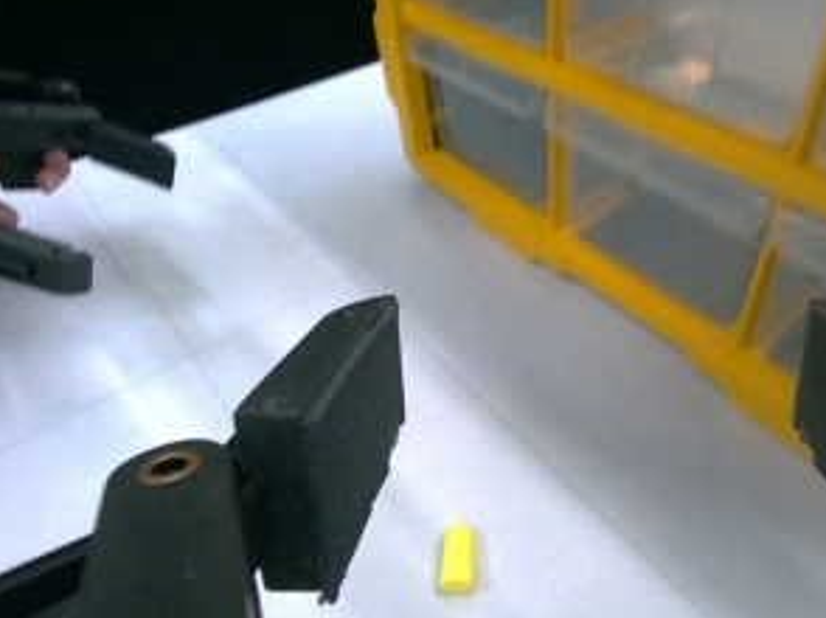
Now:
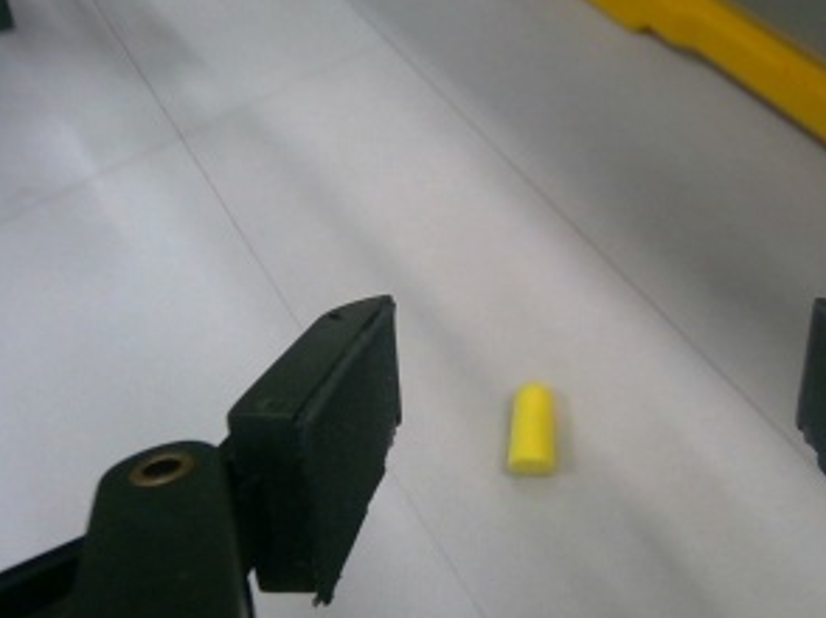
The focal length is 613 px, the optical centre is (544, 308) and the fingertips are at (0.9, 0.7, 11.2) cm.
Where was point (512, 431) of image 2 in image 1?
[443, 560]
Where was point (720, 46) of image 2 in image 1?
[588, 273]
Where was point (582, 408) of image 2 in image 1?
[496, 542]
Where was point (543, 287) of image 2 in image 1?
[467, 454]
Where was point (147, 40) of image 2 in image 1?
[165, 280]
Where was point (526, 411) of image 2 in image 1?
[453, 545]
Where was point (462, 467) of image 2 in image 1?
[405, 591]
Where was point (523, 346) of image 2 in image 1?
[452, 498]
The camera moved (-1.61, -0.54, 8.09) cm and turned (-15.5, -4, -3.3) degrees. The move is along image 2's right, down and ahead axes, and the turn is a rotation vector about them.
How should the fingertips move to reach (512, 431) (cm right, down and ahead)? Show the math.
Match in image 1: (443, 560)
Lens distortion: small
Without the rotation = (443, 560) rotated by (15.5, 4, 3.3) degrees = (483, 376)
Disparity in y = 376 − 431 = -55 px
Pixels from centre = 376 − 308 = 68 px
Depth = (focal length × move down − pixels from centre × move ahead) / disparity = (613 × (-0.54) − 68 × 8.09) / (-55) = (-331.02 − 550.12) / (-55) = -881.14 / (-55) = 16.0 cm
Right of the camera = (x − centre x) × depth / focal length = (512 − 544) × 16.0 / 613 = -0.8 cm
Down from the camera = (y − centre y) × depth / focal length = (431 − 308) × 16.0 / 613 = 3.2 cm
Offset = (right, down, depth) − fingertips = (-0.8, 3.2, 16.0) − (0.9, 0.7, 11.2) = (-1.7, 2.5, 4.8) cm
Between the fingers? no
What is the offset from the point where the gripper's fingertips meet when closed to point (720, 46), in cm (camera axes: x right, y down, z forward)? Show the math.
Match in image 1: (588, 273)
Lens distortion: small
Without the rotation = (588, 273) rotated by (15.5, 4, 3.3) degrees = (642, 103)
Disparity in x = 642 − 720 = -78 px
Pixels from centre = 642 − 544 = 98 px
Depth = (focal length × move right − pixels from centre × move ahead) / disparity = (613 × (-1.61) − 98 × 8.09) / (-78) = (-986.93 − 792.82) / (-78) = -1779.75 / (-78) = 22.8 cm
Right of the camera = (x − centre x) × depth / focal length = (720 − 544) × 22.8 / 613 = 6.5 cm
Down from the camera = (y − centre y) × depth / focal length = (46 − 308) × 22.8 / 613 = -9.7 cm
Offset = (right, down, depth) − fingertips = (6.5, -9.7, 22.8) − (0.9, 0.7, 11.2) = (5.6, -10.4, 11.6) cm
Between the fingers? no
